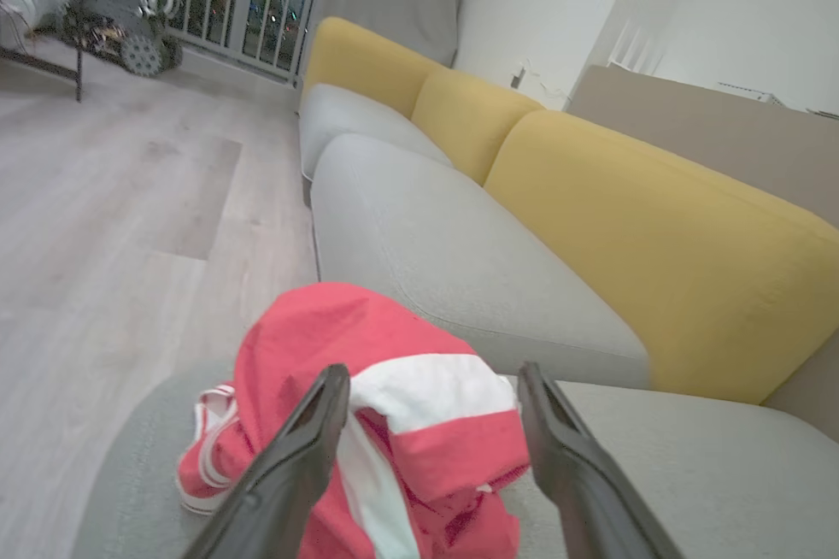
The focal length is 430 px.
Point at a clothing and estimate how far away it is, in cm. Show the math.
Position in the image: (396, 342)
Opposite edges: (235, 363), (516, 555)
Apparent size = √((516 - 235)² + (555 - 363)²) = 340 px
Real size ≈ 20.3 cm
Depth = focal length × real size / apparent size = 430 × 20.3 / 340 = 25.7 cm
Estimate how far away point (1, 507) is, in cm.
51.3
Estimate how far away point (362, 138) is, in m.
1.391
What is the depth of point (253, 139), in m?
2.173
